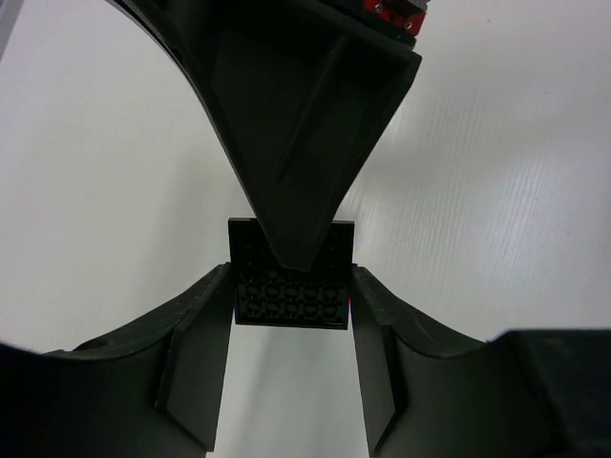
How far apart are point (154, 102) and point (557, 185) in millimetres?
379

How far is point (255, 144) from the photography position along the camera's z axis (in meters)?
0.112

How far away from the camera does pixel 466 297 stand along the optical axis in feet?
1.049

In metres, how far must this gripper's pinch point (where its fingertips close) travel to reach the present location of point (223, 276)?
0.029

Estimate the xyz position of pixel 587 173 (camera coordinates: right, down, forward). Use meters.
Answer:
(0.244, -0.049, 0.324)

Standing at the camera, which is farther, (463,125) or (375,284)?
(463,125)

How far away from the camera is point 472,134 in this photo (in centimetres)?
33.5

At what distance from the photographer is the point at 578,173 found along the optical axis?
32.4cm

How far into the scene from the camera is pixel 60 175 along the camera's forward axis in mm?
360

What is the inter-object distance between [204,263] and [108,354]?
284mm

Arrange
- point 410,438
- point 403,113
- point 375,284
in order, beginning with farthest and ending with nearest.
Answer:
point 403,113 → point 375,284 → point 410,438

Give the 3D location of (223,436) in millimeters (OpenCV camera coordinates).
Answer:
(-74, 180, 322)

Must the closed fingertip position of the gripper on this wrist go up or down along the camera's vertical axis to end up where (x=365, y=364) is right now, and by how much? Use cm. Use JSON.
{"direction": "down", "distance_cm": 2.2}

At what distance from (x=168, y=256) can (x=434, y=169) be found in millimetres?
255

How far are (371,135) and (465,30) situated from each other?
1.005 feet

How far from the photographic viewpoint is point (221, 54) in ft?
0.333

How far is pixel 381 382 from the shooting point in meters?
0.086

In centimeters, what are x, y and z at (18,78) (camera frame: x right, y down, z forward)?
(-29.4, -15.3, 37.5)

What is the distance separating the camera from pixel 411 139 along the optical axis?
339 millimetres

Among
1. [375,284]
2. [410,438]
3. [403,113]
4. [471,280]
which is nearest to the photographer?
[410,438]

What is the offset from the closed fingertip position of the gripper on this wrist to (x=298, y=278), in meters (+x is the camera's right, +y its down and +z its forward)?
(0.003, 0.001, -0.002)

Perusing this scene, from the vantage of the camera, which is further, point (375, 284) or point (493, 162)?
point (493, 162)

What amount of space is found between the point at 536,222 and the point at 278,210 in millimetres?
288

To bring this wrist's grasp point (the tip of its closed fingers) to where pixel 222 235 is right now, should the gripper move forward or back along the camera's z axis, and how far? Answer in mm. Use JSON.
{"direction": "forward", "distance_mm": 193}

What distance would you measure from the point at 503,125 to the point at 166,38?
32.5 centimetres

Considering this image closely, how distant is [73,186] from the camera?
358mm
